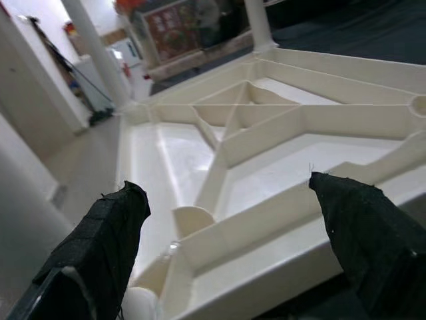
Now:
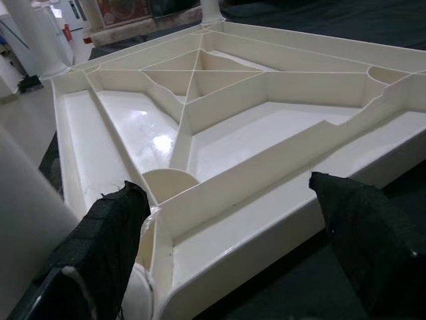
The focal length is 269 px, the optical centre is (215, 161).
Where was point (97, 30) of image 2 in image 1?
[154, 67]
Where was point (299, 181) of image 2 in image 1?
hidden
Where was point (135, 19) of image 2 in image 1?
[187, 53]
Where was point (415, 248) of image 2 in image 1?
on the gripper
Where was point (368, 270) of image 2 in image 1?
on the gripper
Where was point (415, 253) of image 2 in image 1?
on the gripper
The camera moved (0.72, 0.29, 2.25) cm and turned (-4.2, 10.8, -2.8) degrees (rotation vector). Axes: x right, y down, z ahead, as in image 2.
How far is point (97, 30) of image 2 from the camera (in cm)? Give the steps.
Match in image 1: (154, 67)
Lens distortion: small
Corrected for the turn = (154, 67) rotated by (4.2, -10.8, 2.8) degrees = (101, 33)
Disparity in x = 101 - 97 = 4 px, too small to triangulate
Depth by eye ≈ 93.2 cm
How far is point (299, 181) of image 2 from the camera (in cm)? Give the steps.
Match in image 1: hidden, so can't triangulate
Depth by eye ≈ 15.6 cm
